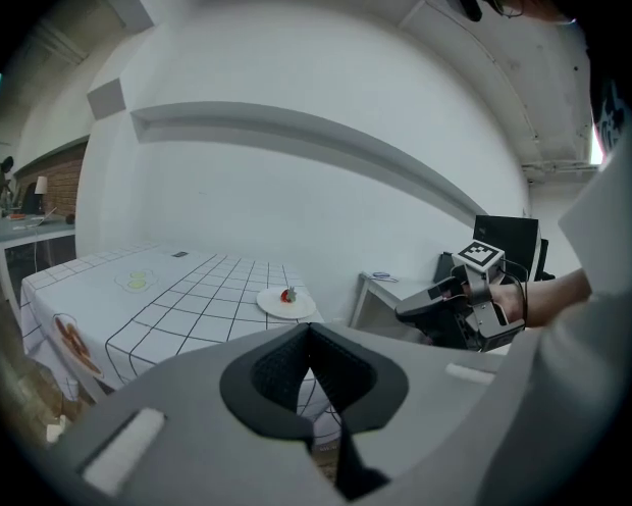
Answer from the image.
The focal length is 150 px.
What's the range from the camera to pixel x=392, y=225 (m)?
0.90 m

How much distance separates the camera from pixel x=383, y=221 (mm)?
878 mm

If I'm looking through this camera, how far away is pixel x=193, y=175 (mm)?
596 mm

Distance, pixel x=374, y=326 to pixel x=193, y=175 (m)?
1.47 m

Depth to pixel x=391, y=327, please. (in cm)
108 cm

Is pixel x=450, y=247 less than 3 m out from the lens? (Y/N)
Y

